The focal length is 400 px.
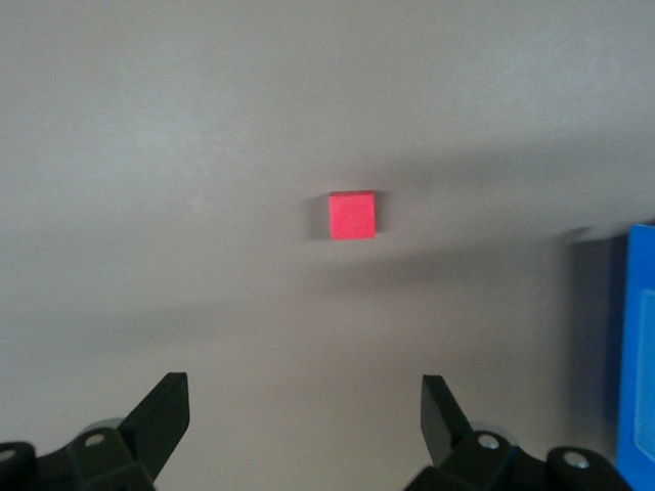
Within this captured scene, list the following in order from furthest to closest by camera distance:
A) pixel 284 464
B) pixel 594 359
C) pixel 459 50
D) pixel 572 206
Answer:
pixel 284 464, pixel 594 359, pixel 572 206, pixel 459 50

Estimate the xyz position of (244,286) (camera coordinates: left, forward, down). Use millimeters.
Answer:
(79, 361, 34)

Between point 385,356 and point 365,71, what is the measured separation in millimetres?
252

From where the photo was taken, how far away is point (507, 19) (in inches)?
12.12

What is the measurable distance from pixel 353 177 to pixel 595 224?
214mm

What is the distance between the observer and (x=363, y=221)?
31.7 centimetres

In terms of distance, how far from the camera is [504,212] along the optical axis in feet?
1.120

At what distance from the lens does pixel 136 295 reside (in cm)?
36.5

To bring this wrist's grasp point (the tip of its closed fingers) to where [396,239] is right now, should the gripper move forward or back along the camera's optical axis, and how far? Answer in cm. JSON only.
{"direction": "forward", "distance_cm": 18.5}

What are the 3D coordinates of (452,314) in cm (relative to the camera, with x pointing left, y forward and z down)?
(-11.2, 36.3, 5.9)

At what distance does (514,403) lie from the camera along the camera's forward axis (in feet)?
1.254

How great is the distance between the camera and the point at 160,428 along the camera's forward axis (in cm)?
12.7

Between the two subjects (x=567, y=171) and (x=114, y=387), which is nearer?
(x=567, y=171)

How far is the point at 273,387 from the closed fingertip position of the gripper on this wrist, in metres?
0.234

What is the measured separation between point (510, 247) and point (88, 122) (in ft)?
1.239

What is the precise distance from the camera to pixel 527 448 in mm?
393

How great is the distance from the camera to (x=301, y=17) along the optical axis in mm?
311

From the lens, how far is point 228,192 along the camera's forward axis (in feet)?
1.125

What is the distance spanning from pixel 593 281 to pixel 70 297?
47.9 cm

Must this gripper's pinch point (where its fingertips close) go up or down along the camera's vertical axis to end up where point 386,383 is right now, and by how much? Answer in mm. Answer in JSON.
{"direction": "down", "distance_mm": 66}

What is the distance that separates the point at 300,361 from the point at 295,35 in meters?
0.284

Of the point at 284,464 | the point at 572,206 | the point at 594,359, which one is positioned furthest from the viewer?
the point at 284,464

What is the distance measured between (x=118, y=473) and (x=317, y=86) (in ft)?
0.984

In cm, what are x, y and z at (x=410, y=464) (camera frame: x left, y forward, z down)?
(-8.2, 40.0, 21.8)

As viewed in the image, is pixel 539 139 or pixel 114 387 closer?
pixel 539 139

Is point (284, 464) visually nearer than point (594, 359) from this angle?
No

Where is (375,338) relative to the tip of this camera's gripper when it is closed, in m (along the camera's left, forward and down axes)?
(-0.052, 0.206, 0.020)
